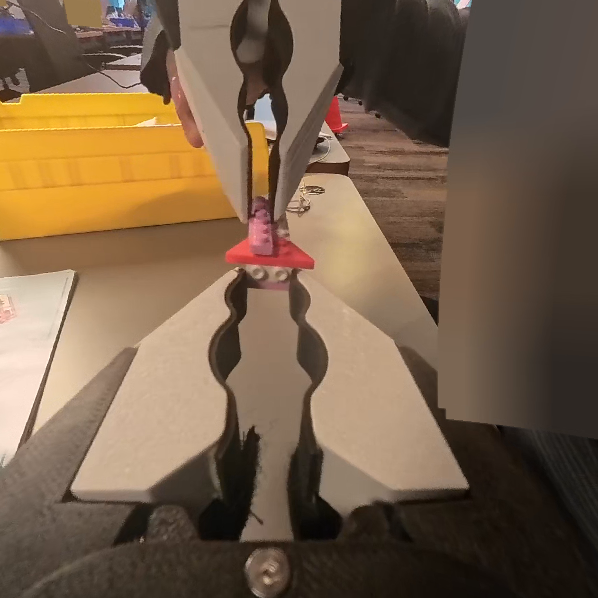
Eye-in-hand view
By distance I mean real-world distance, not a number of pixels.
Between the spot at pixel column 590, row 477 and the spot at pixel column 546, row 579, how far is it? Reply in plain English. The distance of the spot at pixel column 546, row 579 from the spot at pixel column 590, row 477 is about 203 millimetres.
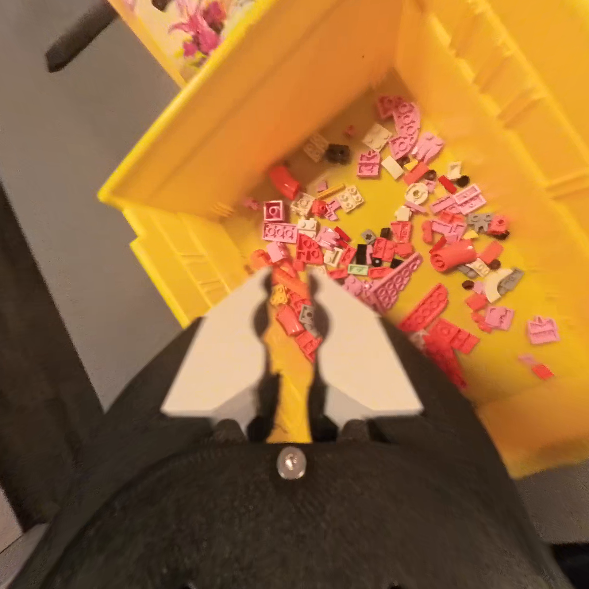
Between the spot at pixel column 430, row 229 and the spot at pixel column 468, row 393, how far is it? Reply in plain English. The distance of the spot at pixel column 468, row 393 from the spot at pixel column 430, row 229 is about 137 millimetres.
